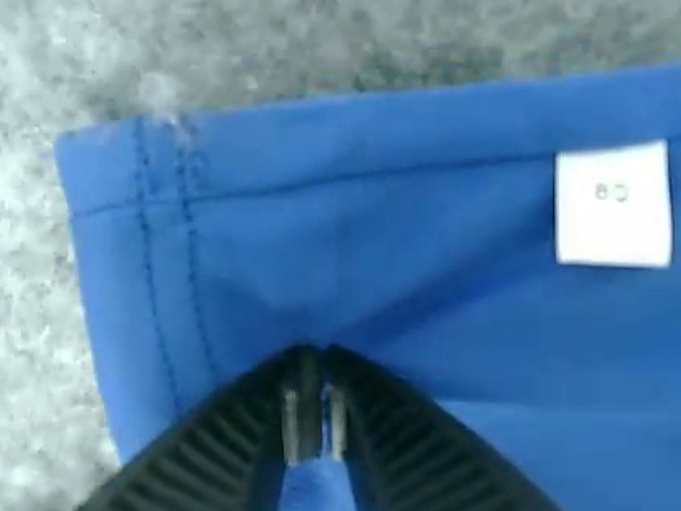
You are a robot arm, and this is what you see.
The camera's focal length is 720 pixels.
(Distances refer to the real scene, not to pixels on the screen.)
Distance of the spot at (220, 132) relative to the spot at (50, 58)?
Answer:
Around 2.7 cm.
depth of the spot at (7, 479)
Answer:
Around 12.9 cm.
Camera distance of the spot at (327, 473)?
Answer:
The spot at (327, 473) sits about 11.9 cm away.
Work out how far the spot at (50, 58) is from the camera's viewpoint.
Answer:
I'd say 10.7 cm.
please estimate depth for the spot at (659, 434)
Answer:
Somewhere near 11.1 cm.
Measure how far the spot at (659, 434) and the spot at (327, 473) are from each other.
Answer:
Approximately 5.3 cm.
